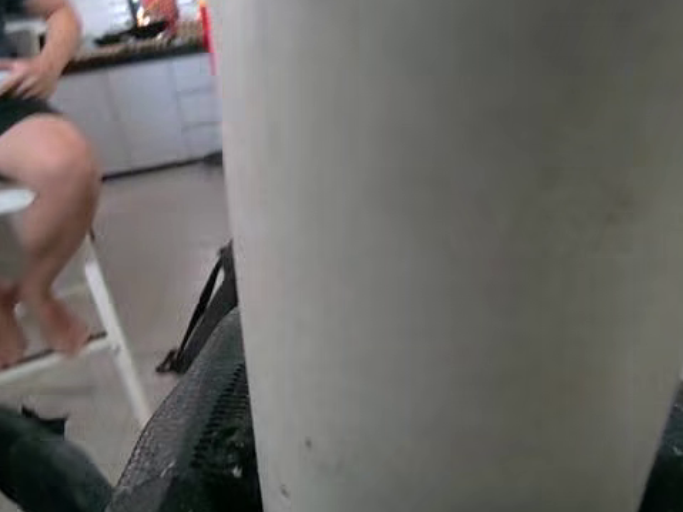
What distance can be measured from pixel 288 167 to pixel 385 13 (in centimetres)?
1.6

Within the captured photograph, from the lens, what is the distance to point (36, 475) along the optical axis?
0.186m

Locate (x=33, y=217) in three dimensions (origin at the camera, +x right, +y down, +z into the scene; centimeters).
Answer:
(-57.3, -7.1, 110.3)

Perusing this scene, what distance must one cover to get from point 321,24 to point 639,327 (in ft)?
0.133

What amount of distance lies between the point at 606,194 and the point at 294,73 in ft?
0.093

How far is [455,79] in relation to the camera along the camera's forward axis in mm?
46

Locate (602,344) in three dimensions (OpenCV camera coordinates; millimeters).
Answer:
(25, 8, 55)

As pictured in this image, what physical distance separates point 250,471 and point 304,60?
0.137ft

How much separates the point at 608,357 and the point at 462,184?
23mm

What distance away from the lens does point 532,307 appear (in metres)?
0.053

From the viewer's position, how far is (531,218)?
49 mm

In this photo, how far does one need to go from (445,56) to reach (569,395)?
0.114ft

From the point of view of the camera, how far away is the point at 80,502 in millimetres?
182

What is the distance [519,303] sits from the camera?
53mm

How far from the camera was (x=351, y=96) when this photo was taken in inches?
1.89

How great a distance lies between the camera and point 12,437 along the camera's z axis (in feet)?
0.637

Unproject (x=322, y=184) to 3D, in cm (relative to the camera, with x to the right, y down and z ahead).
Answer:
(-0.2, -0.6, 5.2)

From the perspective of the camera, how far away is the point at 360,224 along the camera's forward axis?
5.2 cm
